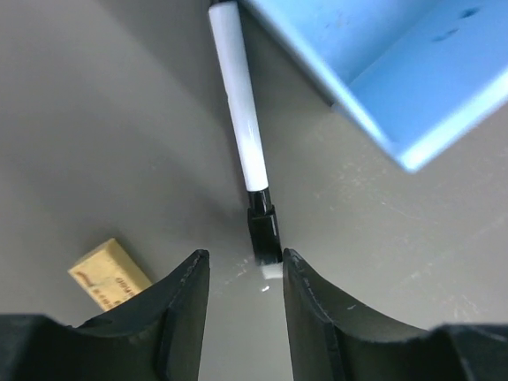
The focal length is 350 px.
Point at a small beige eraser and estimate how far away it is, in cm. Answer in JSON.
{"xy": [107, 273], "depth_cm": 15.1}
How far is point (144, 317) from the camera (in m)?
0.078
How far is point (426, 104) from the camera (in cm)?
7.3
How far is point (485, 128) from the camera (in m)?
0.136
